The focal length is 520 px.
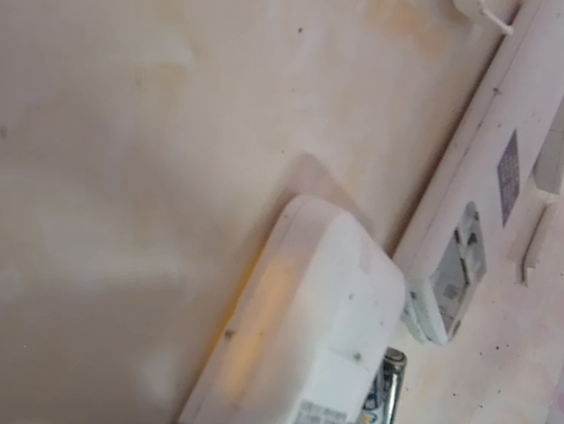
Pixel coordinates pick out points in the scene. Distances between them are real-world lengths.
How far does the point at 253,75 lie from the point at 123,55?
0.029 m

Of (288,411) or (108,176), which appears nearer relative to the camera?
(108,176)

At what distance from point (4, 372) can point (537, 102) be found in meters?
0.192

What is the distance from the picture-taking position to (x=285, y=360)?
10.9 centimetres

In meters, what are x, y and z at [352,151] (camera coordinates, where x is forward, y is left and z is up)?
(0.135, -0.018, 0.015)

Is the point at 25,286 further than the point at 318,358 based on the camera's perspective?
No

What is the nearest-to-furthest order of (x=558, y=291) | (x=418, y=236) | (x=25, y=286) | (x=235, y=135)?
(x=25, y=286), (x=235, y=135), (x=418, y=236), (x=558, y=291)

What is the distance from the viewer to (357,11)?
120 millimetres

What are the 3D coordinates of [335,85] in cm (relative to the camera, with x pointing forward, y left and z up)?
(12.0, -1.2, 2.8)

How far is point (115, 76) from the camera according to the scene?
0.247 ft

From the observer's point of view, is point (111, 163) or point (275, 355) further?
point (275, 355)

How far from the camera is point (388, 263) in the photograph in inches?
5.20

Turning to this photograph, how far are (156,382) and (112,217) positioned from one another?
3.6cm

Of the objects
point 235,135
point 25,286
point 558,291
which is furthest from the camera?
point 558,291

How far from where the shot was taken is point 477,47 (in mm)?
183

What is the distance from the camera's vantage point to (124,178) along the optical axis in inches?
3.24

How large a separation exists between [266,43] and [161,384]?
2.57 inches

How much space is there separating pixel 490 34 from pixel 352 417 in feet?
0.447

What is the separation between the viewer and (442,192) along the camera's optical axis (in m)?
0.169

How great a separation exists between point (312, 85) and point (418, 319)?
0.312ft

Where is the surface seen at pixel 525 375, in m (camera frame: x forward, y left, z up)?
(0.476, -0.213, -0.131)

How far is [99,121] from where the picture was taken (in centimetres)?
7.6

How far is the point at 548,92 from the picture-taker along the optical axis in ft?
0.678
